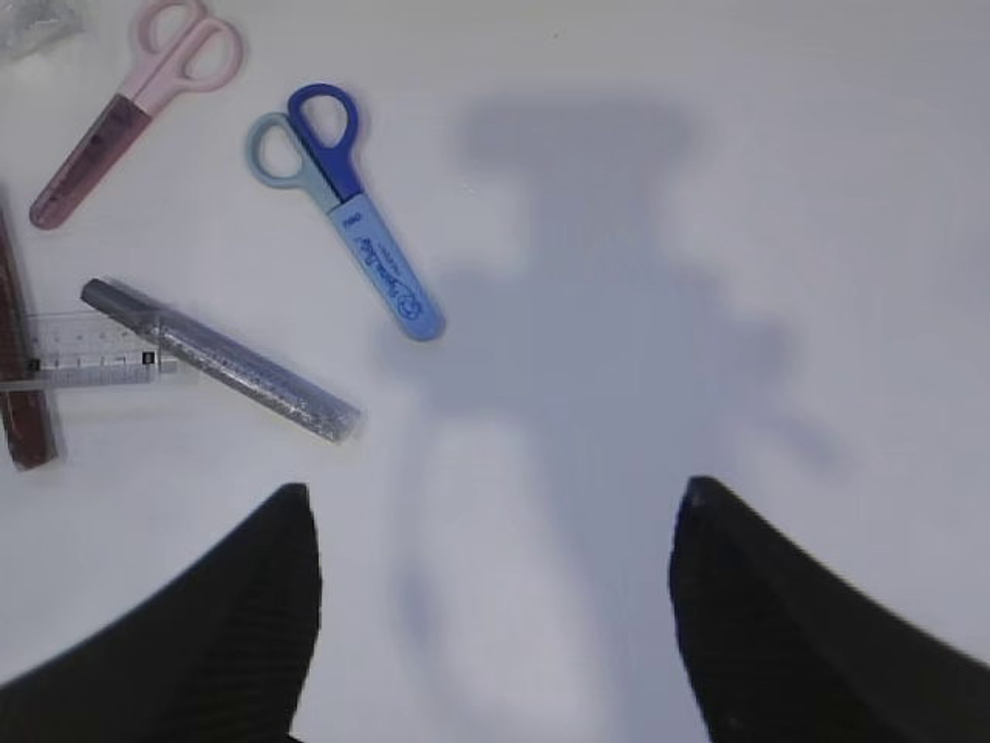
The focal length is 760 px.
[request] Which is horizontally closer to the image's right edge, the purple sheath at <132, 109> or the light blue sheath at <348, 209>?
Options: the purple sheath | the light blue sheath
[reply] the light blue sheath
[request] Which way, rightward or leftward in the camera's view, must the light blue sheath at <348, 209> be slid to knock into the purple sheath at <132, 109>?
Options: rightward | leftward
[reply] leftward
